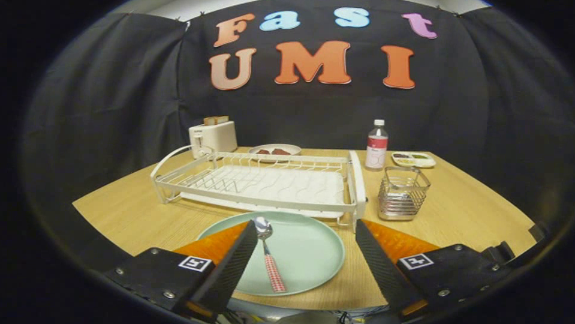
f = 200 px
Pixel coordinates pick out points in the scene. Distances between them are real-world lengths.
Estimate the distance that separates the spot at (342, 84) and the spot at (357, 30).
33.3 cm
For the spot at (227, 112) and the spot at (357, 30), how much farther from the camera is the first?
29.5 cm
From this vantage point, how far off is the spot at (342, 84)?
78.6 cm
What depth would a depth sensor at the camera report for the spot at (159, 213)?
36.5 cm
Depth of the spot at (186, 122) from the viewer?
105.4 cm
